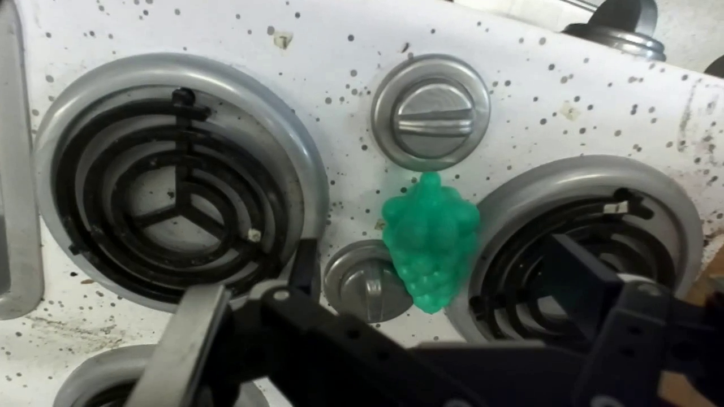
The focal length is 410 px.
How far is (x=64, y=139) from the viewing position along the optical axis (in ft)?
0.59

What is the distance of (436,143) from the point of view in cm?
18.5

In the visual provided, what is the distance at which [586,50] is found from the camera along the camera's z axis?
0.18 m

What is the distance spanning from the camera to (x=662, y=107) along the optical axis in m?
0.19

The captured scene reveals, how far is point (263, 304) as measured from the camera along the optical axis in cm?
11.0

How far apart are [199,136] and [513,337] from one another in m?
0.19

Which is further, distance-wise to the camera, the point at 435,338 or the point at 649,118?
the point at 435,338

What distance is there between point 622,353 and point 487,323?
139 millimetres

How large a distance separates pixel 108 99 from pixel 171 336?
0.411ft

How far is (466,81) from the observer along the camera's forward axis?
0.18 m

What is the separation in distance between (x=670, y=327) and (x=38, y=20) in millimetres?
238

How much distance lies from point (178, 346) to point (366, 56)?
13.4 centimetres

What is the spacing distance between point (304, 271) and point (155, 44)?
119 millimetres

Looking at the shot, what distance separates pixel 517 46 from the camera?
17.7 centimetres

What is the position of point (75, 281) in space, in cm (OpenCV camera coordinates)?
(-15.3, 4.1, 22.2)

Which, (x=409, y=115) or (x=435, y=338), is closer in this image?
(x=409, y=115)

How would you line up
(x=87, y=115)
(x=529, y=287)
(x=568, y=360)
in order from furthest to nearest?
(x=529, y=287) → (x=87, y=115) → (x=568, y=360)

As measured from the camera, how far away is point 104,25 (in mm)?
168

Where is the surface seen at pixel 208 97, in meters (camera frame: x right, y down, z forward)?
(-0.065, -0.045, 0.177)

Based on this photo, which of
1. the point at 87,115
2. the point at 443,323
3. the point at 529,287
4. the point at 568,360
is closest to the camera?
the point at 568,360

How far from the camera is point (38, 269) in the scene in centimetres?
21.6

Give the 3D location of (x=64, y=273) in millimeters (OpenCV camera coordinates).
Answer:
(-157, 37, 220)

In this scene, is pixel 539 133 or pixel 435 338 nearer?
pixel 539 133
